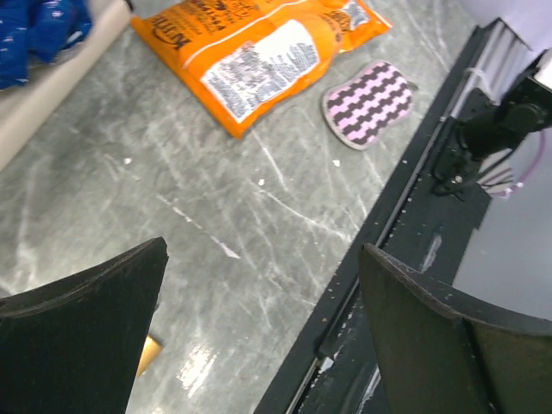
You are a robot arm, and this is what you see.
what's the real distance pixel (185,36) to pixel (491,15)
Options: 89.4 centimeters | 59.7 centimeters
59.7 centimeters

Is pixel (184,399) in excess of 60 centimeters from the lens?
Options: No | Yes
No

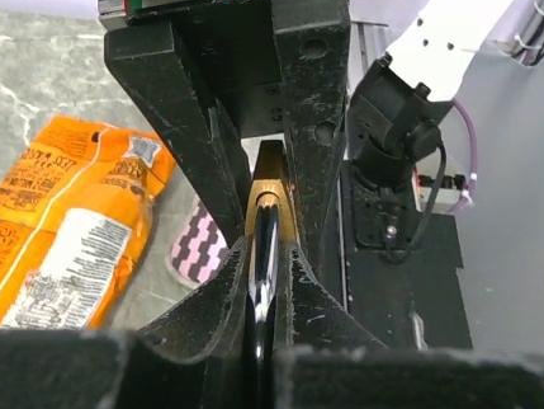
what's the real distance pixel (283,198) to pixel (421,45)
Options: 48.9 centimeters | 32.5 centimeters
32.5 centimeters

Is pixel (304,141) in excess of 30 centimeters from the lens?
Options: Yes | No
No

